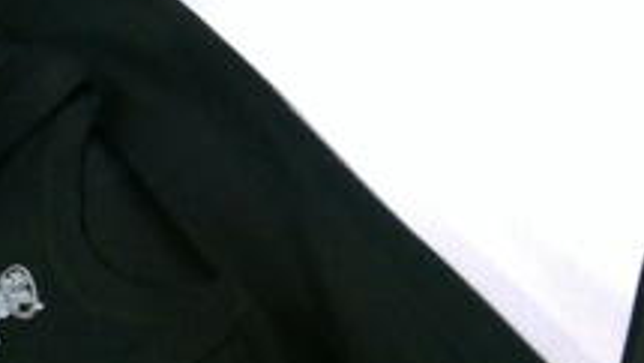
Estimate the distance between the camera and the garment at pixel (202, 202).
A: 0.252 metres
B: 0.408 metres
Answer: A
In terms of distance from the camera, does the surface at (310, 187) exceed the surface at (423, 37)?
A: No
B: Yes
Answer: A
Find the distance between the surface at (187, 79) and the camera.
A: 0.509 metres
B: 0.284 metres
Answer: B
